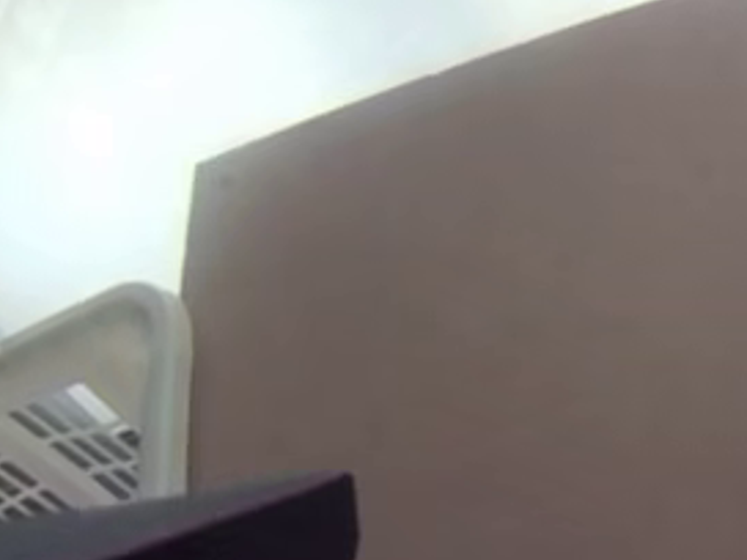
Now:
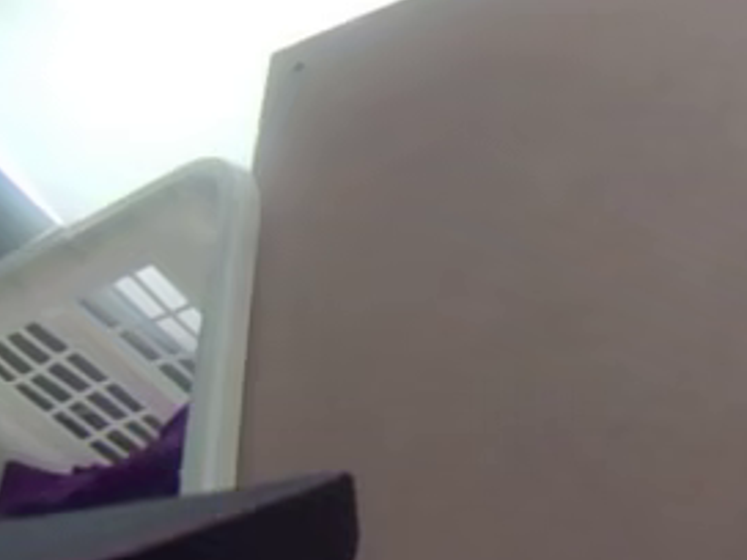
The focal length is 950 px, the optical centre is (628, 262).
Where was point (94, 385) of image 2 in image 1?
[26, 491]
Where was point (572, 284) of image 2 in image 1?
[520, 432]
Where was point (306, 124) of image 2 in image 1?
[238, 234]
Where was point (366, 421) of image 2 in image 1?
out of view
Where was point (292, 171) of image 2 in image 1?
[226, 281]
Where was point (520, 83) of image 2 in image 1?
[460, 209]
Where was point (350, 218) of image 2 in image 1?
[289, 349]
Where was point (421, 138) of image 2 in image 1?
[359, 265]
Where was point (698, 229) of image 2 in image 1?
[648, 375]
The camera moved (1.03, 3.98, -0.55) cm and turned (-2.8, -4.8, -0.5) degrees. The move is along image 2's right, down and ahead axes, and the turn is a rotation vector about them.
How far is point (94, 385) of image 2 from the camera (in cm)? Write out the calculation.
Same point in image 1: (26, 491)
Lens distortion: too large to triangulate
Estimated depth ~ 58.5 cm
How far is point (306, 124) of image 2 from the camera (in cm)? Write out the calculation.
Same point in image 1: (238, 234)
Lens distortion: too large to triangulate
Estimated depth ~ 49.4 cm
